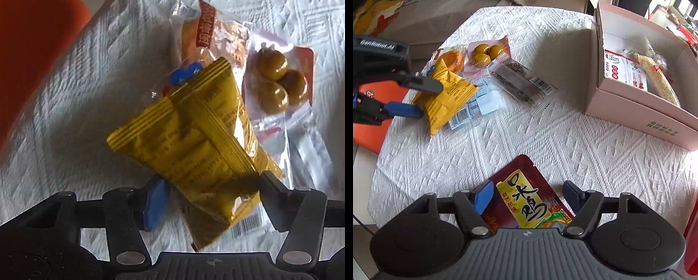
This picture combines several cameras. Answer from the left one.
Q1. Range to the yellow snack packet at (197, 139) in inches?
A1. 5

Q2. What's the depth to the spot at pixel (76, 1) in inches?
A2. 14

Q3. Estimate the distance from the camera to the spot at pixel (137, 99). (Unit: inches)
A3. 7

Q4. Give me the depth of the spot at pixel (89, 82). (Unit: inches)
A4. 7

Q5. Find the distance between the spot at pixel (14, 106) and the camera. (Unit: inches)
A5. 14

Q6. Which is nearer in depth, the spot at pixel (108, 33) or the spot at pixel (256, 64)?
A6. spot at pixel (108, 33)

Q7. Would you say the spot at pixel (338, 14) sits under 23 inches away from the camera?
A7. yep

